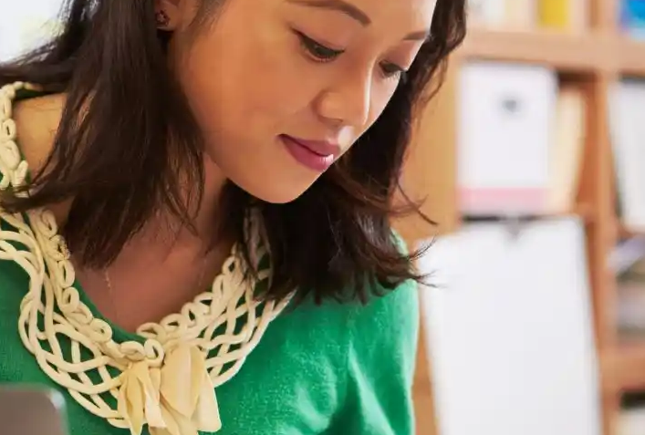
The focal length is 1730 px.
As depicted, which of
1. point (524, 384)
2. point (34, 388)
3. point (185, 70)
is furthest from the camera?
point (524, 384)

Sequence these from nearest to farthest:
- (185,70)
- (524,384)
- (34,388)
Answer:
1. (34,388)
2. (185,70)
3. (524,384)

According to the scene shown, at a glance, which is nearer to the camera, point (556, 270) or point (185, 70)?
point (185, 70)

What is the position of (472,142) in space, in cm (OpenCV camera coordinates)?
(26, -13, 303)

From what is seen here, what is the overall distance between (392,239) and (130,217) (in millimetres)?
293

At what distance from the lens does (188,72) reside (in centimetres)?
132

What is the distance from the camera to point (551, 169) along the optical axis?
3294 mm

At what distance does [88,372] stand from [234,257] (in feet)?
0.64

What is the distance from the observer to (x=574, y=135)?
3337 millimetres

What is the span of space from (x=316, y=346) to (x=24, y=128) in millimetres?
303

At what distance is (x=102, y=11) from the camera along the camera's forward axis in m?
1.35

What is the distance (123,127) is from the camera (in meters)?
1.31

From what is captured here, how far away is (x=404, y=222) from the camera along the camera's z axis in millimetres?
2642

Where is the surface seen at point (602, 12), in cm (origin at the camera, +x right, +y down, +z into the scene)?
(52, -38, 330)

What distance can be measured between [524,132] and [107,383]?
195cm

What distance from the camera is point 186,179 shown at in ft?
4.52

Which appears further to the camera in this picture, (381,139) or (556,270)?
(556,270)

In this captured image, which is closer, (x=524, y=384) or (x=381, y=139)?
(x=381, y=139)

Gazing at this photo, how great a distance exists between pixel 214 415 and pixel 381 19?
315 millimetres

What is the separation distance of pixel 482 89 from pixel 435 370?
0.64m

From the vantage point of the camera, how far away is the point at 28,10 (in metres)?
2.76

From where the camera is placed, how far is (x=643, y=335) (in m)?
3.41

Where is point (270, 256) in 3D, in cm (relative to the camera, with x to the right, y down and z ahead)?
(-4, 3, 145)
